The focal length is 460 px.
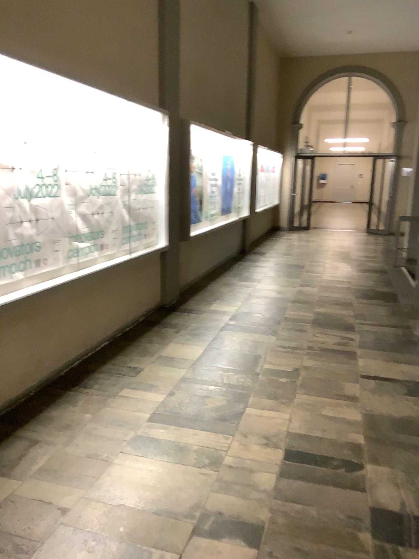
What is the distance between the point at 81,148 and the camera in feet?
11.4

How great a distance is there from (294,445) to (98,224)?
2323 millimetres

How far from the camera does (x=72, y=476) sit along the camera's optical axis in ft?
7.75

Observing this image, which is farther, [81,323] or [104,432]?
[81,323]

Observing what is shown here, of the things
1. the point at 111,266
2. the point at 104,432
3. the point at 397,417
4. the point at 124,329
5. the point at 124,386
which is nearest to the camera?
the point at 104,432

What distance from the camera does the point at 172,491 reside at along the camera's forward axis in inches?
89.6

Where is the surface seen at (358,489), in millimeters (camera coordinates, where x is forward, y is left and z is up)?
(2328, -757, -1094)

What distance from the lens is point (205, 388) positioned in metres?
3.39

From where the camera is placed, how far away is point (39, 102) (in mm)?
2951

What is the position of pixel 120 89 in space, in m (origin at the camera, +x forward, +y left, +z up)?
(4.03, 0.78, 1.61)

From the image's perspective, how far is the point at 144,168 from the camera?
4.60 m

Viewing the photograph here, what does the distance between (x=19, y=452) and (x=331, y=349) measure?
278 cm

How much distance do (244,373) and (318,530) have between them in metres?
1.69

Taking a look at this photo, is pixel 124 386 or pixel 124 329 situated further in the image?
pixel 124 329

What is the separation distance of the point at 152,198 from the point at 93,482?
10.4 ft

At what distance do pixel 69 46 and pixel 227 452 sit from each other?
296cm

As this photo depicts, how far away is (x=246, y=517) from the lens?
2113 millimetres

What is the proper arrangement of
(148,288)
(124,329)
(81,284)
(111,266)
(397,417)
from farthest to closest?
(148,288)
(124,329)
(111,266)
(81,284)
(397,417)

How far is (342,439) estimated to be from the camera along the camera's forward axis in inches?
110

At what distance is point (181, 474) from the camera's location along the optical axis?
7.91ft

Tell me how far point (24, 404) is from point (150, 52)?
11.6 ft

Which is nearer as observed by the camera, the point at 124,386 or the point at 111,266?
the point at 124,386

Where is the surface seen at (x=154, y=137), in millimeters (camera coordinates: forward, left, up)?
(4770, 558, 1410)
